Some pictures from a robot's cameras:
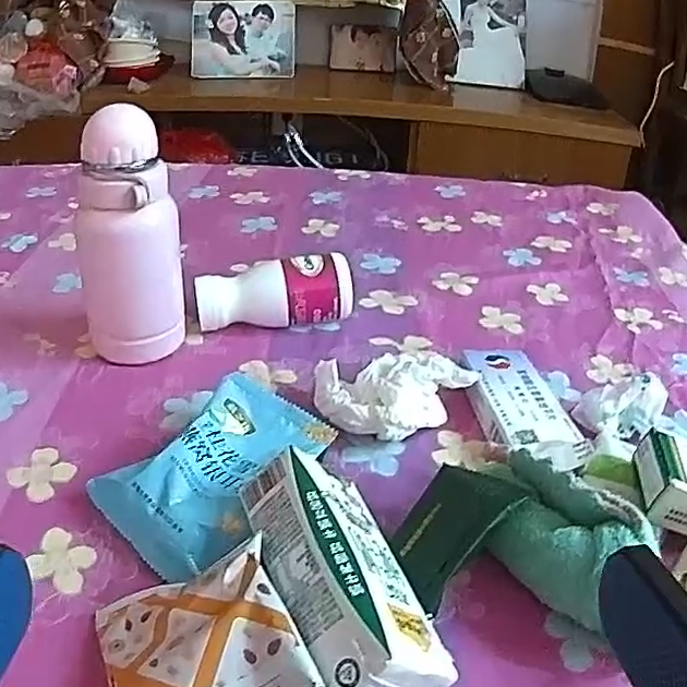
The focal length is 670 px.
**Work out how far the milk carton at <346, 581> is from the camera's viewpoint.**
~23.6 cm

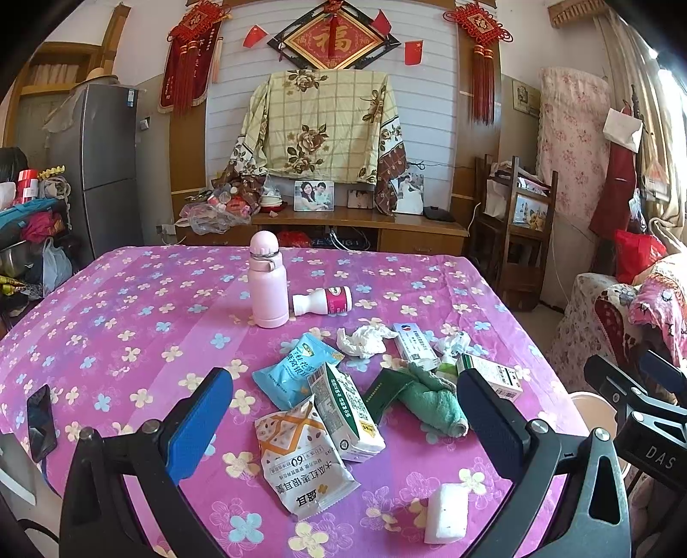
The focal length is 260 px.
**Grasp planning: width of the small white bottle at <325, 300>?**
~5.0 cm

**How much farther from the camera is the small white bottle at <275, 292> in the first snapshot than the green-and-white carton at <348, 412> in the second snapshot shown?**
21.1 cm

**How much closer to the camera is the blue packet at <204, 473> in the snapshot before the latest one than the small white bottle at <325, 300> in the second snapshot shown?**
15.8 cm

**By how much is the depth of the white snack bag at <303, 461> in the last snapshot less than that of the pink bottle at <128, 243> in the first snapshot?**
17.3 cm

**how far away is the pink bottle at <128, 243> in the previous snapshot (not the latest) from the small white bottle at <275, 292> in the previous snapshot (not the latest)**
~11.2 cm

